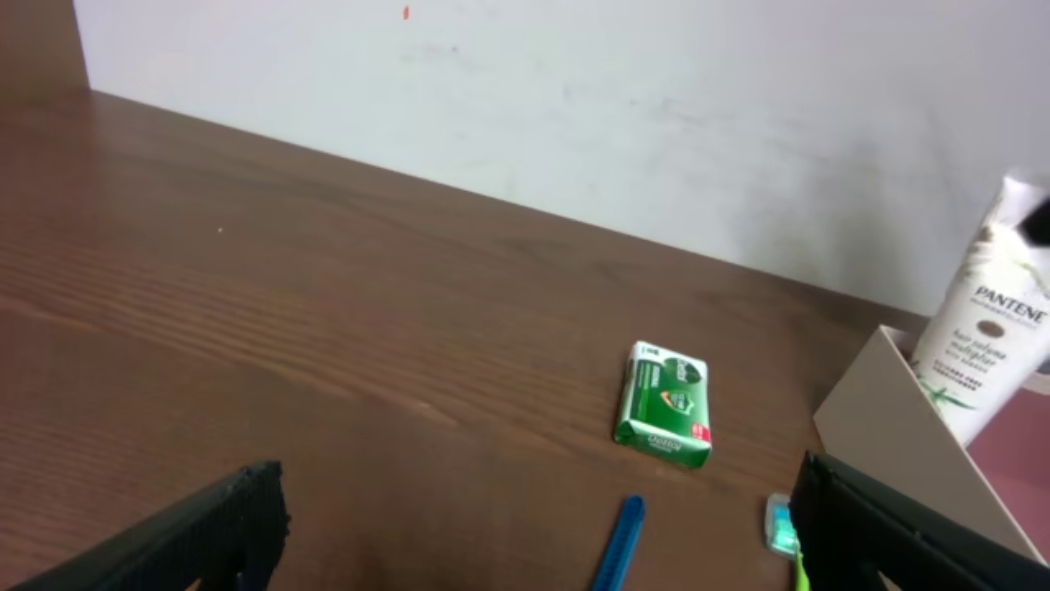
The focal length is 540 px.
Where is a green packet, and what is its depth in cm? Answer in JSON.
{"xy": [661, 421], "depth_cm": 33.1}
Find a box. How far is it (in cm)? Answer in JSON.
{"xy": [883, 432], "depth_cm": 32.5}
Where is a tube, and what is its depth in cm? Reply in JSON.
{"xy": [981, 347], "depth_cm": 29.6}
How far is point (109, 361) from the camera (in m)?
0.300
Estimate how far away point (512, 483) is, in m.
0.297
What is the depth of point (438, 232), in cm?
52.0
